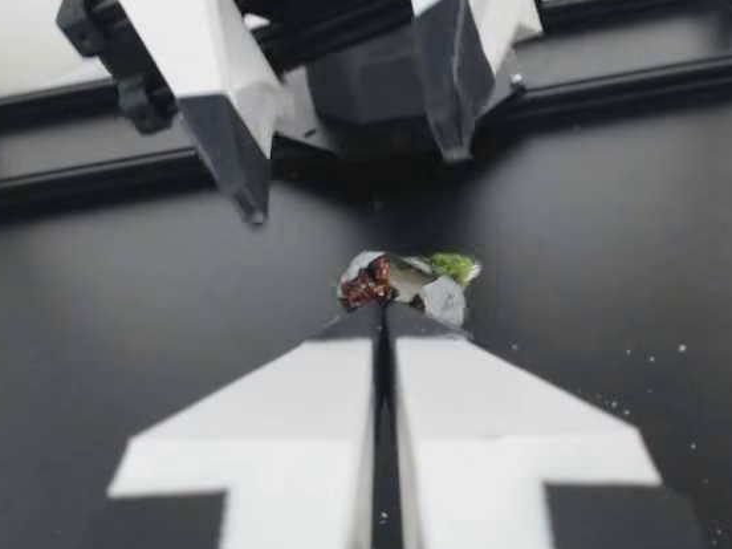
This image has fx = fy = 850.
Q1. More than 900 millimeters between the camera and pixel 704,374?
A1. no

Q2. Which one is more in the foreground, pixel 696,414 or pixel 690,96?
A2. I'd say pixel 696,414.

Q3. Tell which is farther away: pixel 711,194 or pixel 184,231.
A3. Pixel 184,231 is the farther one.

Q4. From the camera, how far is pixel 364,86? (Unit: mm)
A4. Close to 611 millimeters.

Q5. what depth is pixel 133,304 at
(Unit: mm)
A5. Pixel 133,304 sits about 544 millimeters away.

